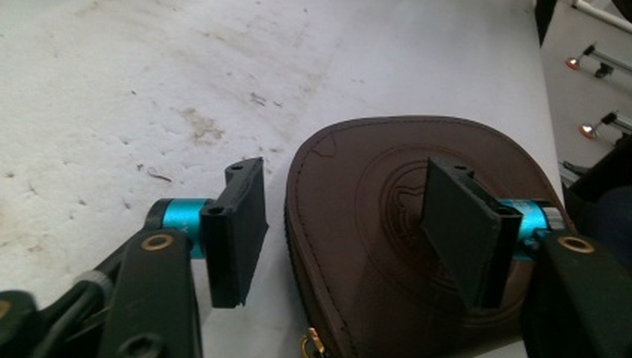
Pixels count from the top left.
[request] please estimate depth for the brown leather pouch @ [386, 224]
Answer in m. Answer in JSON.
[reply] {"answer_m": 0.10}
[request] Is the point at [324, 103] further away from the camera than the point at [130, 137]? Answer in JSON.
[reply] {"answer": true}
[request] Along the viewing direction, how far away is the point at [616, 84], in m? Answer in JSON.
[reply] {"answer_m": 1.54}
[request] What's the camera's distance to the point at [476, 290], in m? Answer in JSON.
[reply] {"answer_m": 0.07}
